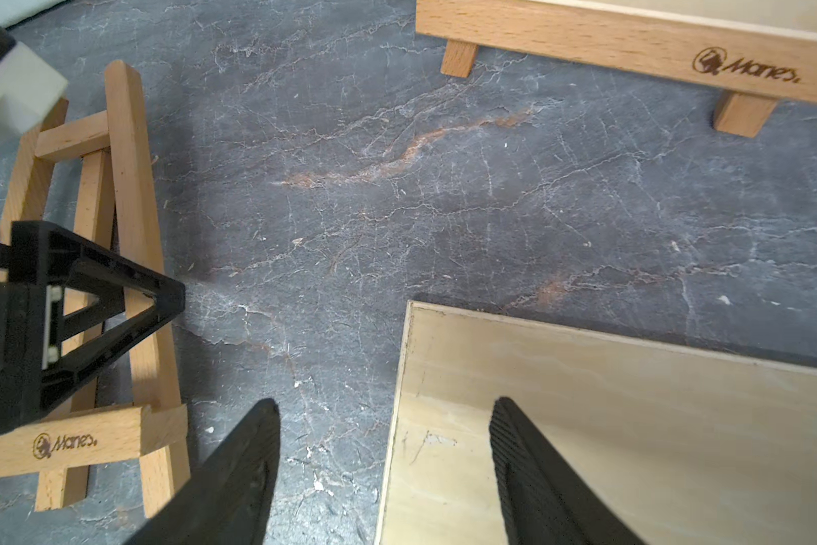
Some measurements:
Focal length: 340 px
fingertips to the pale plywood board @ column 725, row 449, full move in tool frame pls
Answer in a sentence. Expressed in the hand's own frame, the displacement to the pale plywood board @ column 725, row 449 is 14.5 cm right, 5.6 cm down and 3.1 cm forward.
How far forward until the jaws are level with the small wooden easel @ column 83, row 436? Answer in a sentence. The forward distance from the fingertips along the gripper's pointing direction to the small wooden easel @ column 83, row 436 is 4.3 cm.
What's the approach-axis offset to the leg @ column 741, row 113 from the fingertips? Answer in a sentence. Ignoring sideways offset, the leg @ column 741, row 113 is ahead of the fingertips along the gripper's pointing direction by 12.8 cm.
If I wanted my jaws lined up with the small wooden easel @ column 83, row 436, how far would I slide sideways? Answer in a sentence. Lining my fingers up with the small wooden easel @ column 83, row 436 takes a sideways move of 15.0 cm left.
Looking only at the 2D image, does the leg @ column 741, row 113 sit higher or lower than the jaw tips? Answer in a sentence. The leg @ column 741, row 113 is higher in the 2D image.
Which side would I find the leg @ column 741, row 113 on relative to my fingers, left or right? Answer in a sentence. To reach the leg @ column 741, row 113, the hand has to go right.
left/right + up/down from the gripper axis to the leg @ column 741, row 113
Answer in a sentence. The sideways and vertical offset from the gripper's axis to the leg @ column 741, row 113 is 18.8 cm right and 6.0 cm up.
